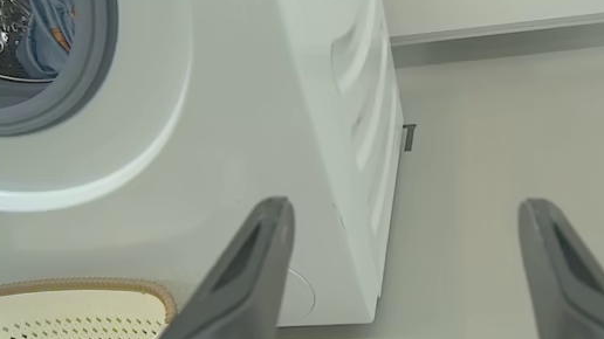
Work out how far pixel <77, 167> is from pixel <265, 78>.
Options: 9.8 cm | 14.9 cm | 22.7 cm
22.7 cm
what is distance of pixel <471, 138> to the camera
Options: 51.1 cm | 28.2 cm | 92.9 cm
92.9 cm
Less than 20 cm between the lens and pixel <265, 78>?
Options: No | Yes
No
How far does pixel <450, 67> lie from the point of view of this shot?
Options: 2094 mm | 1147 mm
1147 mm
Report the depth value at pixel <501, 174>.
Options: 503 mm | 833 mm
833 mm
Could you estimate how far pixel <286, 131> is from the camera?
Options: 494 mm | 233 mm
494 mm
